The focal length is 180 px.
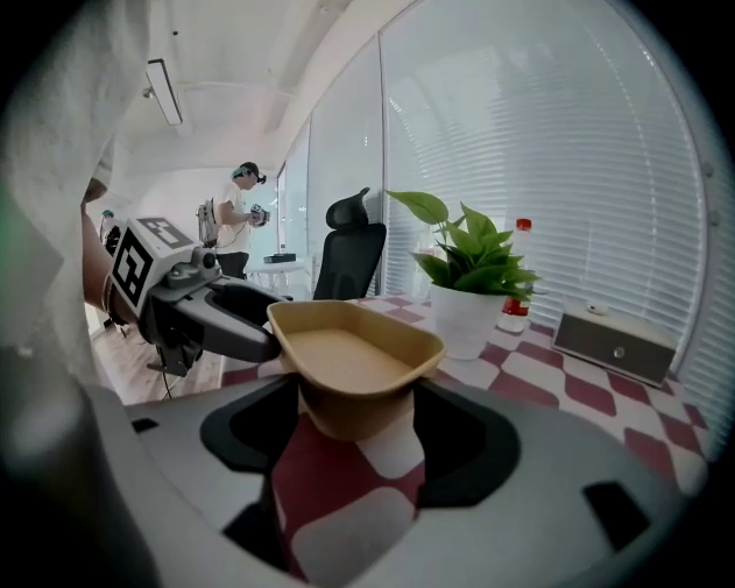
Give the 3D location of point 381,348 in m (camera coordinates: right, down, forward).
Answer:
(0.012, 0.047, 0.146)

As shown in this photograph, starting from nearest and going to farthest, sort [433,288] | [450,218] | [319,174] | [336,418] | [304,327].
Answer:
[336,418] → [304,327] → [433,288] → [450,218] → [319,174]

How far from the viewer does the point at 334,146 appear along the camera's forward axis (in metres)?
1.013

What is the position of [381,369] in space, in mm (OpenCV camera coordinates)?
(11, 57, 127)

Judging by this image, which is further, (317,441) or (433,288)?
(433,288)

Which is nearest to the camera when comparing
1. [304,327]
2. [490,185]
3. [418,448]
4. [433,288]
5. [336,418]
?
[336,418]

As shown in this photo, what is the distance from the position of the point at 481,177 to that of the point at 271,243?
3.379m

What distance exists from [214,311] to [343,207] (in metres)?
0.842

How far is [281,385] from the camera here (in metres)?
0.071

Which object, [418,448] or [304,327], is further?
[304,327]

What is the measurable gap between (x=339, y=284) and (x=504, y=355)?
2.325 feet

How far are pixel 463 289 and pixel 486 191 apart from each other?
17.68 inches

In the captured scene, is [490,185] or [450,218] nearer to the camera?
[490,185]

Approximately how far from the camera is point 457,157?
465 mm

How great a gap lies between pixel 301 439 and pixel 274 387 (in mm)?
89

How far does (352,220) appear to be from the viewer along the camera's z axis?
789 mm

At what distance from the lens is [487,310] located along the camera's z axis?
18.7 cm

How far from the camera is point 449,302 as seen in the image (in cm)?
20.3

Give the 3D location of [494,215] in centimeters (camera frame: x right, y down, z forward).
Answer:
(36.8, -22.4, 42.7)

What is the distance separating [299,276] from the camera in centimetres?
168.0

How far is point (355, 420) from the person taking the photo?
0.078 metres

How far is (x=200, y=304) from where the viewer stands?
11.3 centimetres

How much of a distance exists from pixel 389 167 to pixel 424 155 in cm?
19.2
